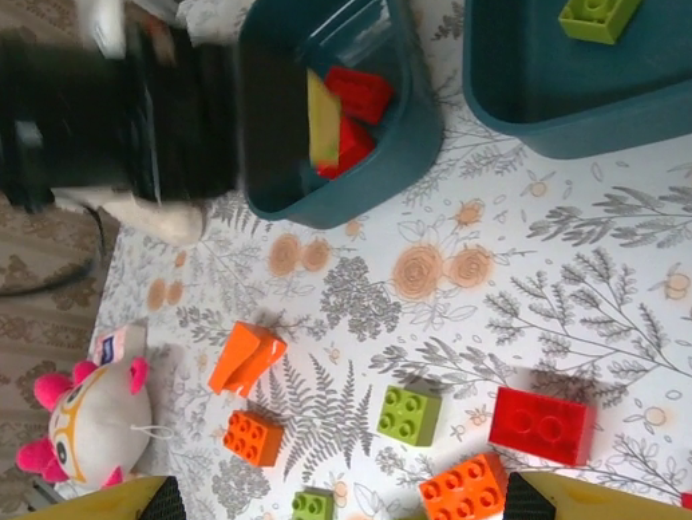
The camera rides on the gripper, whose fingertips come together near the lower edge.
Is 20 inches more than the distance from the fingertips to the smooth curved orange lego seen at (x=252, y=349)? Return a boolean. True
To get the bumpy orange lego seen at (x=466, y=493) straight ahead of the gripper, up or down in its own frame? Down
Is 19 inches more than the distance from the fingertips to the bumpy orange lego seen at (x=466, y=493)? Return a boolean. True
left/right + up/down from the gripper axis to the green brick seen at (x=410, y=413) Right: 1.8 inches, down: 5.2 inches
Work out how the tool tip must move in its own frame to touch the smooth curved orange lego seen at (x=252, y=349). Left: 2.7 inches, down: 5.8 inches, forward: 11.9 inches
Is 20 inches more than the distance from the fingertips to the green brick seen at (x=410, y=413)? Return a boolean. True
